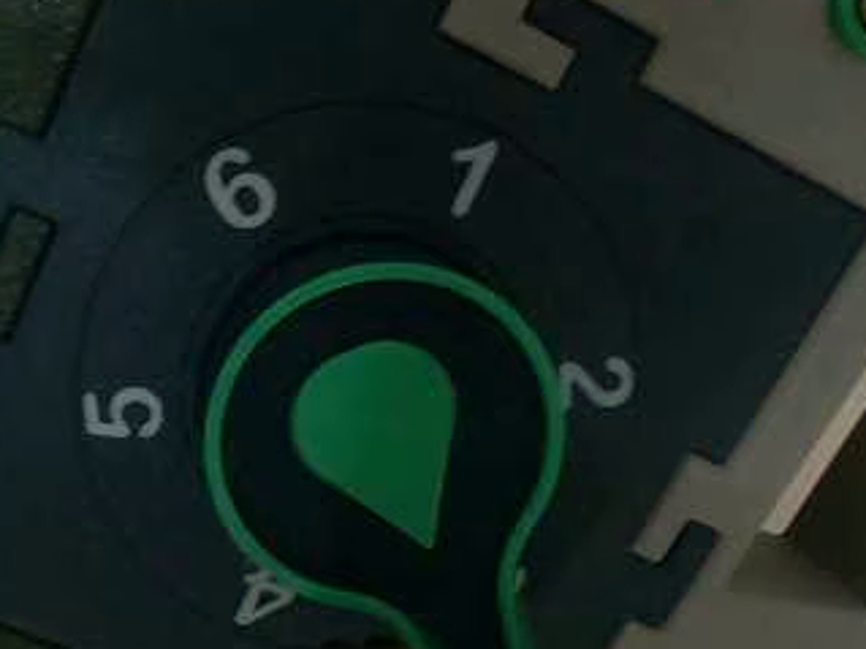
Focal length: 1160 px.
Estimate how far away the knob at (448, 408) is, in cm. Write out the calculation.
Physical span ≈ 4.0 cm
Edge pixels: (348, 605), (503, 300)
Span in the image = sqrt((503 - 348)^2 + (605 - 300)^2) = 342 px
Depth = focal length * physical span / span in the image = 1160 * 4.0 / 342 = 13.6 cm
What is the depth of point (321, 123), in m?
0.141
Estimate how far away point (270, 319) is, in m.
0.127
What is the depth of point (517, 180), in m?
0.144
